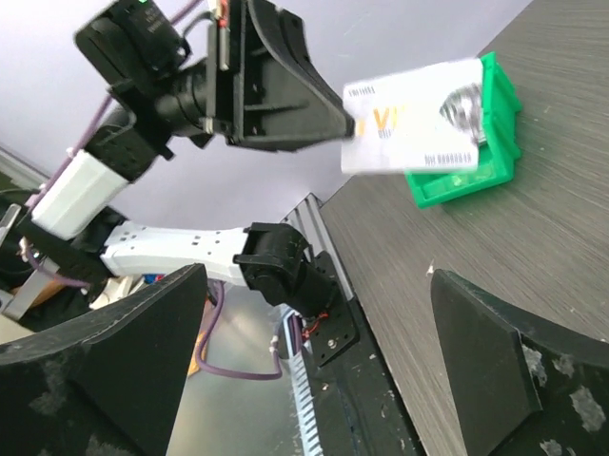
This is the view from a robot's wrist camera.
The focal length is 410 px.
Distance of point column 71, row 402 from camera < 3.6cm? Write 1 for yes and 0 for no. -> 0
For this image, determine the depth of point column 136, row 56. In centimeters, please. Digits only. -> 32.9
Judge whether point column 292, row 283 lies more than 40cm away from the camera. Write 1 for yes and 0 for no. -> 1
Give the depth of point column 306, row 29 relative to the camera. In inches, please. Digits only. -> 26.8
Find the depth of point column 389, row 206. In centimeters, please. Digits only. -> 61.8
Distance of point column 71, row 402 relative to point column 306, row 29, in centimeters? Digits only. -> 70.7
